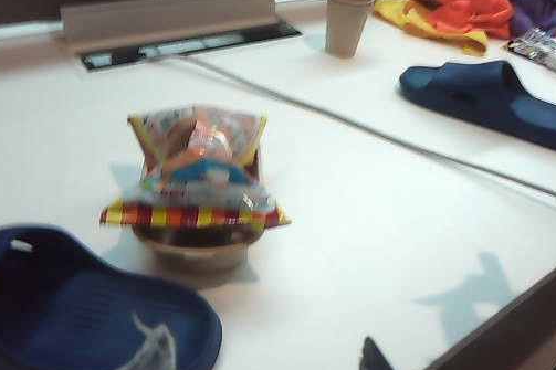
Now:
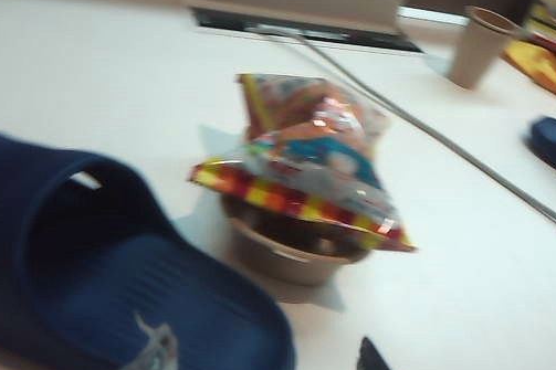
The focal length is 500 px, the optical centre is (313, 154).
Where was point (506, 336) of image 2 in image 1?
[390, 261]
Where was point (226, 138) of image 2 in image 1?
[131, 172]
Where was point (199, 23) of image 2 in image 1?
[89, 68]
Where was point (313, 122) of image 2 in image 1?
[188, 150]
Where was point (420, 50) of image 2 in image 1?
[299, 32]
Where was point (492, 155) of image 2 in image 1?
[371, 113]
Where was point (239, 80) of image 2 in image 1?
[130, 123]
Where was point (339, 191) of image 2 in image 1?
[222, 197]
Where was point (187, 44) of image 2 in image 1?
[82, 92]
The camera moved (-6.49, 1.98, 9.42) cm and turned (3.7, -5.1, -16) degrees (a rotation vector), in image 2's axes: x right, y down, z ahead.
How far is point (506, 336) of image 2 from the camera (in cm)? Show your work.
Match in image 1: (390, 261)
Lens distortion: small
Without the rotation = (390, 261) rotated by (-3.7, 5.1, 16) degrees = (399, 321)
Disparity in x = 399 - 506 = -107 px
Pixels from centre = 399 - 313 = 86 px
Depth = (focal length * move right - pixels from centre * move ahead) / disparity = (500 * (-6.49) - 86 * 9.42) / (-107) = (-3245 - 810.12) / (-107) = -4055.12 / (-107) = 37.9 cm
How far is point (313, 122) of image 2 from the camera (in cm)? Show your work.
Match in image 1: (188, 150)
Lens distortion: small
Without the rotation = (188, 150) rotated by (-3.7, 5.1, 16) degrees = (235, 154)
Disparity in x = 235 - 313 = -78 px
Pixels from centre = 235 - 313 = -78 px
Depth = (focal length * move right - pixels from centre * move ahead) / disparity = (500 * (-6.49) - (-78) * 9.42) / (-78) = (-3245 - (-734.76)) / (-78) = -2510.24 / (-78) = 32.2 cm
